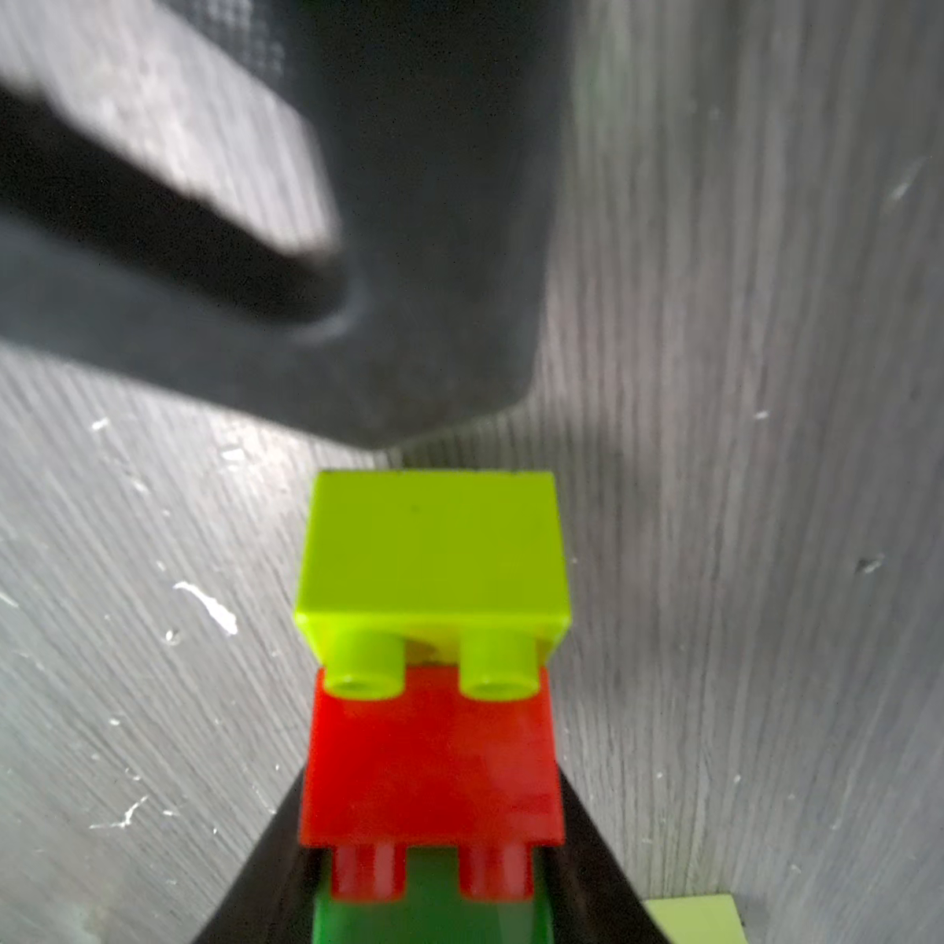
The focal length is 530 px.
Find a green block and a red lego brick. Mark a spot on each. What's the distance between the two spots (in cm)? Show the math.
Green block: pixel (433, 916), depth ≈ 6.8 cm
Red lego brick: pixel (428, 768), depth ≈ 6.6 cm
Offset in the image plane ≈ 1.8 cm
Depth offset = 6.8 - 6.6 = 0.2 cm
Total distance = sqrt(offset in the image plane^2 + depth offset^2) = sqrt(1.8^2 + 0.2^2) = 1.8 cm
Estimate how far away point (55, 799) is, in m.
0.158
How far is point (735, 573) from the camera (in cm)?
9.8
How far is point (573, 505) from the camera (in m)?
0.092
